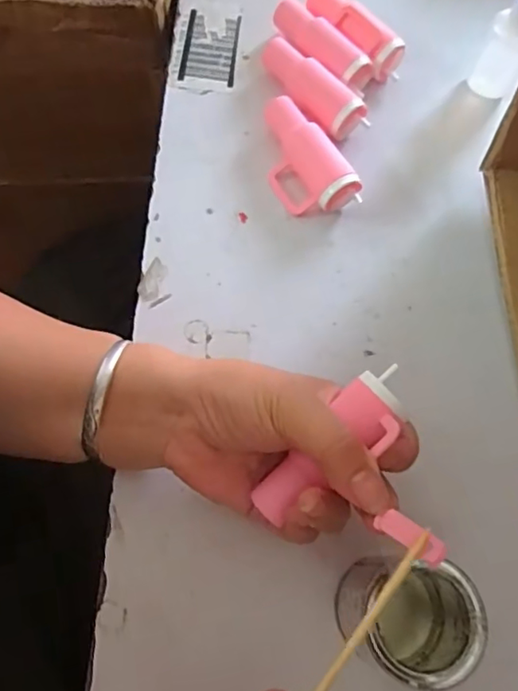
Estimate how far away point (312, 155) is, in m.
0.356
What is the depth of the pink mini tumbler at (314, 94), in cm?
39.1
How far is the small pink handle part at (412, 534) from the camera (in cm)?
21.6
